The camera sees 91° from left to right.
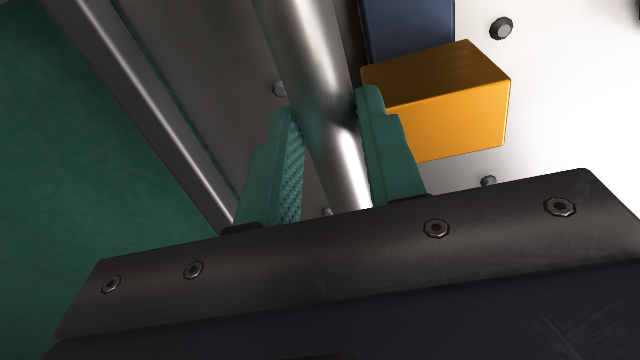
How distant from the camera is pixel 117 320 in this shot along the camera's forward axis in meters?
0.064

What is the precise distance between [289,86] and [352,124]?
3.2cm

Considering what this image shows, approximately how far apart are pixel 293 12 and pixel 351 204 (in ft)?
0.305

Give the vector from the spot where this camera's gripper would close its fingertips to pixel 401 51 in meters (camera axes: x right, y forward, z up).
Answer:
(0.072, 0.146, 0.089)

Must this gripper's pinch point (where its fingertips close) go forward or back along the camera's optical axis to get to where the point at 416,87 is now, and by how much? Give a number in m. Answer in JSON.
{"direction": "forward", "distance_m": 0.096}

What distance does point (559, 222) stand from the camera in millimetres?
53

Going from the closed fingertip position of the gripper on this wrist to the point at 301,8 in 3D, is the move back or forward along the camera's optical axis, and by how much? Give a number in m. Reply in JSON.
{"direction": "back", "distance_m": 0.045}

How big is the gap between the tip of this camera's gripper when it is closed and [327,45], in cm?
3.9

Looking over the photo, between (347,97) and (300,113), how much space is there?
21 mm

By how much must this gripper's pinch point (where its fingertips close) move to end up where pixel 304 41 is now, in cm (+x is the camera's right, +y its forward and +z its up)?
(-0.9, -3.9, 1.8)

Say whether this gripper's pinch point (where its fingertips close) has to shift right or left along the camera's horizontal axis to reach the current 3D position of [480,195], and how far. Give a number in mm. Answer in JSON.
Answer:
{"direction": "right", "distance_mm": 27}

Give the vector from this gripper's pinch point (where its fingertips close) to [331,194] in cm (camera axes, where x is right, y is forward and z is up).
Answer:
(0.2, 1.3, -3.8)

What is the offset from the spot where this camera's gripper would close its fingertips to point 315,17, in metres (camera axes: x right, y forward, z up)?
(-0.005, -0.042, 0.025)

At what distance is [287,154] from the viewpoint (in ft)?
0.391

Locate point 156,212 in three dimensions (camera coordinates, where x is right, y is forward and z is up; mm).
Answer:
(-900, 1751, -179)

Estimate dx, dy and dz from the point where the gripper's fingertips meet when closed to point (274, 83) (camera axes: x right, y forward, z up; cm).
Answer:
(-5.4, 20.4, 7.7)

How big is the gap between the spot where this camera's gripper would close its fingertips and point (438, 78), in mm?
140

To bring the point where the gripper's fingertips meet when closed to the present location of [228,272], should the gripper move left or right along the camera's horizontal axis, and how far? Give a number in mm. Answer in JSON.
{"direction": "left", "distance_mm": 23}

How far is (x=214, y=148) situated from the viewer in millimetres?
418

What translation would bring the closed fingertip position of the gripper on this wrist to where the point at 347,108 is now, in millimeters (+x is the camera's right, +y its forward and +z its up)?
(8, -17, -1)
